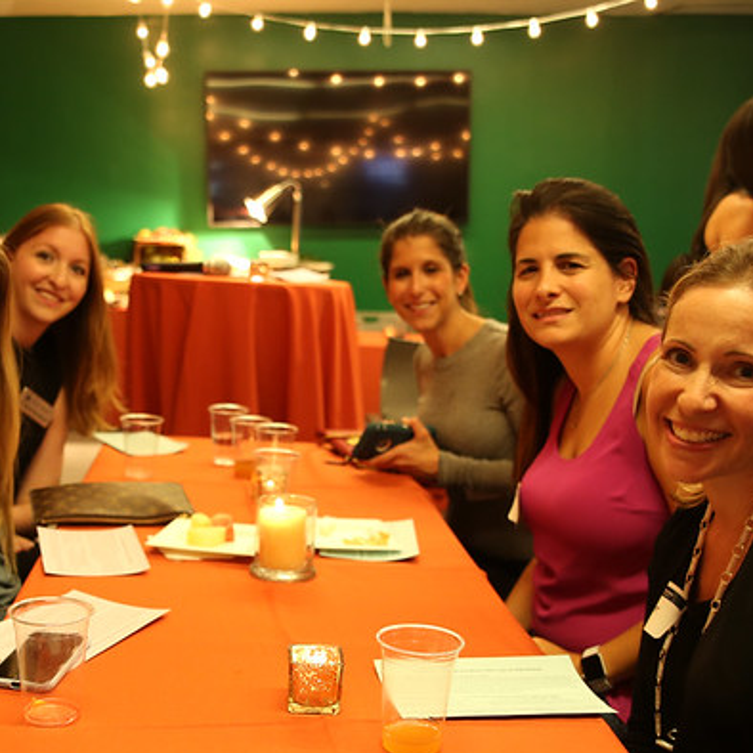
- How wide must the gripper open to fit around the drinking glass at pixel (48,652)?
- 0.06 m
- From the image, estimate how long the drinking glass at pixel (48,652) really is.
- 0.11 m
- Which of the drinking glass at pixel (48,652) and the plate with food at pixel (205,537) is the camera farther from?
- The plate with food
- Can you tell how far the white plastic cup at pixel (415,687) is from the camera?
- 1.12 m
